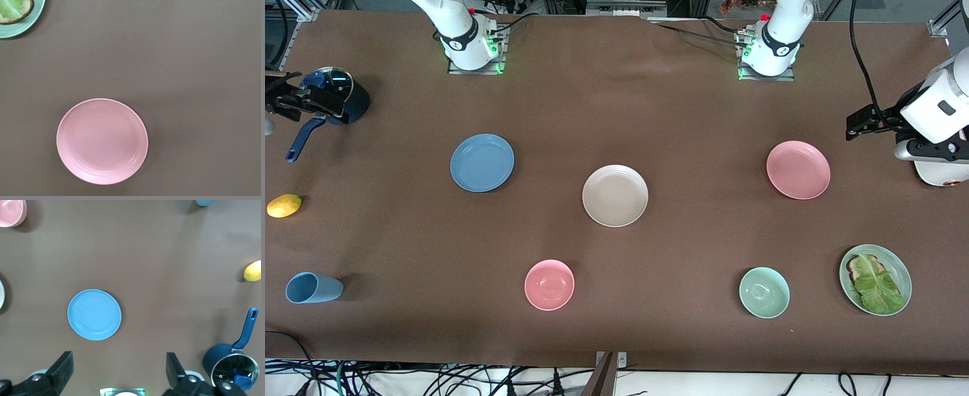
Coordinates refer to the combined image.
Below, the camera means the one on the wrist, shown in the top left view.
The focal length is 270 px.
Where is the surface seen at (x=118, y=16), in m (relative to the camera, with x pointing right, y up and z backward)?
(-0.024, 0.163, -0.547)

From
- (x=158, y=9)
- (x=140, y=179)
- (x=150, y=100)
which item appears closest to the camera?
(x=158, y=9)

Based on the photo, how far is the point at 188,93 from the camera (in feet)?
1.887

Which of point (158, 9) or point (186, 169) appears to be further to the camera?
point (186, 169)

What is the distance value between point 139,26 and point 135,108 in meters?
0.170

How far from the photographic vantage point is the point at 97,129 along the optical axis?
0.597 meters

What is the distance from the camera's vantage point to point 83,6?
0.544 meters

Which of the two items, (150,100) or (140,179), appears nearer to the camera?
(150,100)

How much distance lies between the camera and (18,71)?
0.575 metres

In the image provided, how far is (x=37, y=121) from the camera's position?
1.960 feet

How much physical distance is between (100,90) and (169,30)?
188mm

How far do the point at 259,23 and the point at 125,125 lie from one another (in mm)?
344

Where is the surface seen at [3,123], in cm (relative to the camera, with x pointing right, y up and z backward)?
(-28.4, -5.6, -60.0)

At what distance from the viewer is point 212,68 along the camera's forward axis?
56.3 centimetres

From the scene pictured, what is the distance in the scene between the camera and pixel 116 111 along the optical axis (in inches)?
23.00

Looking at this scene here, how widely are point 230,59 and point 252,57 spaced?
0.044 meters

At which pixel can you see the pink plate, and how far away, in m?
(103, 140), 0.601 m

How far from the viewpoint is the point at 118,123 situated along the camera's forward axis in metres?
0.592
